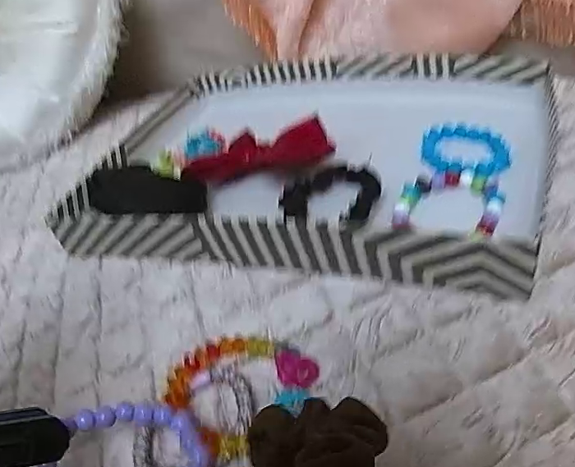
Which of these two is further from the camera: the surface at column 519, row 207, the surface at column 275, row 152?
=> The surface at column 275, row 152.
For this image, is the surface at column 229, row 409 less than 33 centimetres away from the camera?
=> Yes.
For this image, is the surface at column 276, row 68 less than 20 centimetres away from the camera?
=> No.
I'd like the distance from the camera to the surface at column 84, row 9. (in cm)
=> Roughly 54.4 centimetres.
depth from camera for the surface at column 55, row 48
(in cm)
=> Roughly 54.4 centimetres.
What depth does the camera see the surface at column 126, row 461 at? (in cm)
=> Roughly 20.7 centimetres.
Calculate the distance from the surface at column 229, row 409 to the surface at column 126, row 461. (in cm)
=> Roughly 5.5 centimetres.
